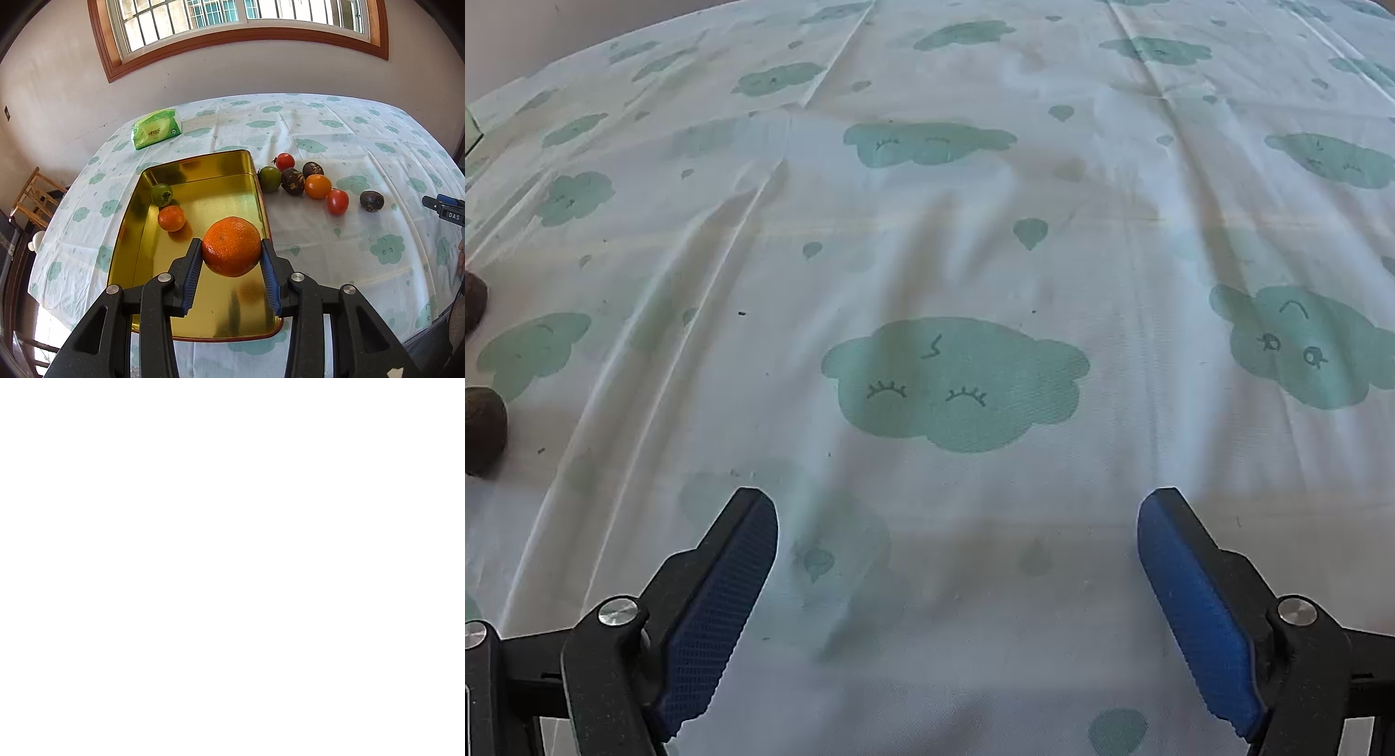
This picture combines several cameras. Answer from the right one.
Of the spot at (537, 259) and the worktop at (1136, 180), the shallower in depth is the worktop at (1136, 180).
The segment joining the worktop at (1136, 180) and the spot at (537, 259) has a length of 28.2 cm.
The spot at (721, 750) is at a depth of 10.0 cm.
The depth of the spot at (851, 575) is 12.4 cm.
